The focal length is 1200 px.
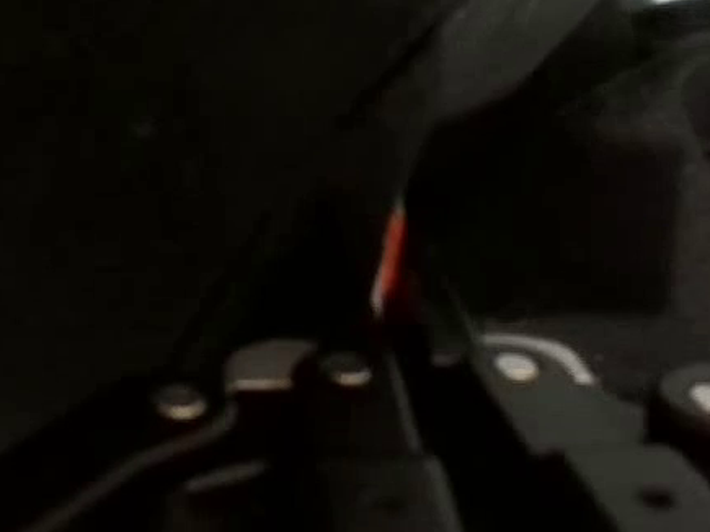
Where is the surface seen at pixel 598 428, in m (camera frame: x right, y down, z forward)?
(0.023, 0.016, 0.124)

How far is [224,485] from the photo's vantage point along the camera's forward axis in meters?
0.120

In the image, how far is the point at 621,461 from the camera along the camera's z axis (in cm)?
11.0

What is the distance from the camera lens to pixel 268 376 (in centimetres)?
13.0

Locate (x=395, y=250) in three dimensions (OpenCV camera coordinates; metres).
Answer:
(0.005, -0.002, 0.158)

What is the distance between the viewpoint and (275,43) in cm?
15.8

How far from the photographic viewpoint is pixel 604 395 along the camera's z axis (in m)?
0.133

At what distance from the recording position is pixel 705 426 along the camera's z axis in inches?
4.99

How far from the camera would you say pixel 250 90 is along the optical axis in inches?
6.24

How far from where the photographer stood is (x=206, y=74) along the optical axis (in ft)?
0.511

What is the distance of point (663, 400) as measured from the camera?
5.22 inches
